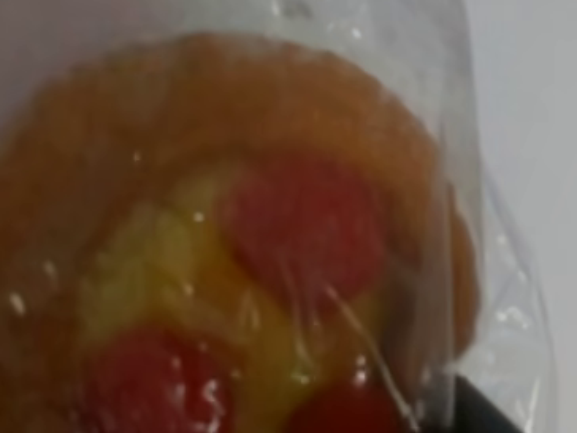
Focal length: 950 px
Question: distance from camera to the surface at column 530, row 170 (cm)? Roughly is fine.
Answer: Its depth is about 33 centimetres.

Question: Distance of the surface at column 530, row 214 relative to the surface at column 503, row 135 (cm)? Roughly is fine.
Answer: Around 3 centimetres, point to point.

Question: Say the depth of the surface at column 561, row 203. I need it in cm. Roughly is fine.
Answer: Close to 32 centimetres.

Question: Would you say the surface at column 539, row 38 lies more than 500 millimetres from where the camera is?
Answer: no

